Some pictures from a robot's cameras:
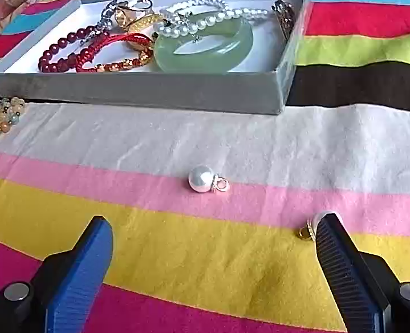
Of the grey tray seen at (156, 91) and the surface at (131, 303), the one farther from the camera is the grey tray seen at (156, 91).
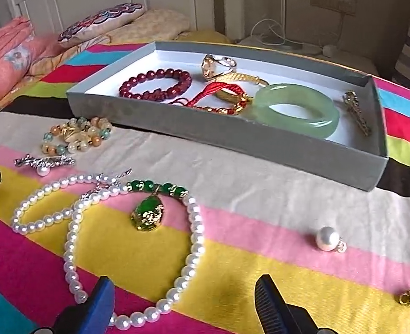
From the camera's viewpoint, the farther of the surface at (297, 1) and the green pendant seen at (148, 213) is the surface at (297, 1).
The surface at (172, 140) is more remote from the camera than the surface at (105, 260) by 8.1 cm.
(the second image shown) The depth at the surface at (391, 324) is 10.2 cm.
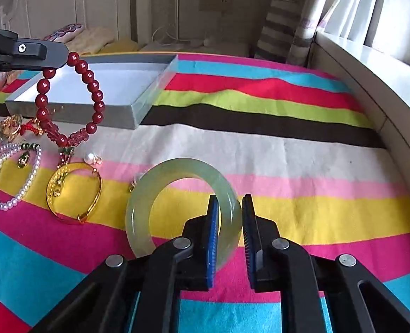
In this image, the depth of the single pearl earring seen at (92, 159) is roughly 19.2 cm.
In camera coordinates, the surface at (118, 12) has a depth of 89.8 cm.
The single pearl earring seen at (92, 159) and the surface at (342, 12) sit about 67.7 cm from each other.
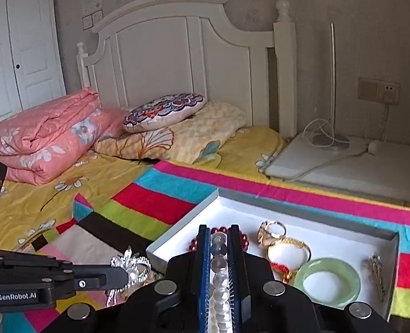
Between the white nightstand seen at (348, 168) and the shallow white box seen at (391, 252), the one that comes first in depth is the shallow white box.
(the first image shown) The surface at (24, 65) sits 33.2 cm from the camera.
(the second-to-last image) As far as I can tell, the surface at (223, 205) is 12.5 cm from the camera.
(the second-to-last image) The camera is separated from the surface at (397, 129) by 19.6 cm.
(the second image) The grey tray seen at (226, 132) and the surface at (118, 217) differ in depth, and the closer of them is the surface at (118, 217).
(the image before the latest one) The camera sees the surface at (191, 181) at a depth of 18.7 cm.
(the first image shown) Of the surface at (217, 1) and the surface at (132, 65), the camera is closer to the surface at (132, 65).
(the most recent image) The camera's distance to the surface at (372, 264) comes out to 27.3 cm.
